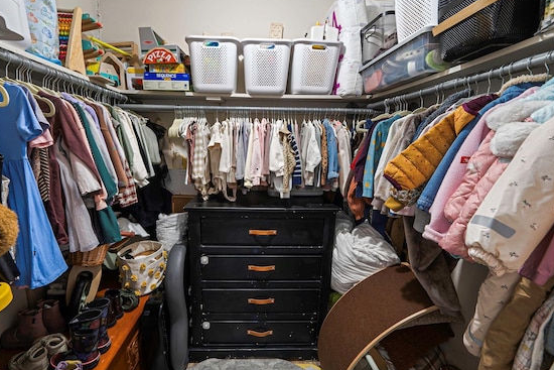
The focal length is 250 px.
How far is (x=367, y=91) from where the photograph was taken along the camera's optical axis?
64.2 inches

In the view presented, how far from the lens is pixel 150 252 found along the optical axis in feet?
5.50

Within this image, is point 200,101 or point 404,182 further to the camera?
point 200,101

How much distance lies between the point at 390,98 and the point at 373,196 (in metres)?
0.72

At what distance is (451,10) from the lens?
956mm

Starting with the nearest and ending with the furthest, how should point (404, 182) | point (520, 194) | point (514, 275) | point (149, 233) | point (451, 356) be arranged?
point (520, 194) < point (514, 275) < point (404, 182) < point (451, 356) < point (149, 233)

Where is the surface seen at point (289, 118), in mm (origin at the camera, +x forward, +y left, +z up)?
(1922, -87, 517)

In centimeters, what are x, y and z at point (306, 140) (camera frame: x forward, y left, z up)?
(162, -18, 29)

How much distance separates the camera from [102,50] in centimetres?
138

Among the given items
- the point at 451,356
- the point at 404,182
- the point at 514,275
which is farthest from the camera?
the point at 451,356

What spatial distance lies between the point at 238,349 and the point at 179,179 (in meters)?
1.30

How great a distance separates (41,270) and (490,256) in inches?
48.5

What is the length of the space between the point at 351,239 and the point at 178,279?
1.08 meters

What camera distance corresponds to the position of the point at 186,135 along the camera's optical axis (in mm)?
1555

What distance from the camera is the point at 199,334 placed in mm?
1672

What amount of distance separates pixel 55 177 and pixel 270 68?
4.12 ft

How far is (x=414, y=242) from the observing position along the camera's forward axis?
113 cm

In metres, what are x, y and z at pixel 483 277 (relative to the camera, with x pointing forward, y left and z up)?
(1.24, -0.94, -0.42)

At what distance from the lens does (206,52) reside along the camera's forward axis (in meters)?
1.48

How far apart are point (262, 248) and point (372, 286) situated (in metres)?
0.65

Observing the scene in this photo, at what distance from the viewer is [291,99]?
1869 mm

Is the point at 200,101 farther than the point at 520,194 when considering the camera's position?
Yes

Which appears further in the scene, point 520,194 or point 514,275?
point 514,275
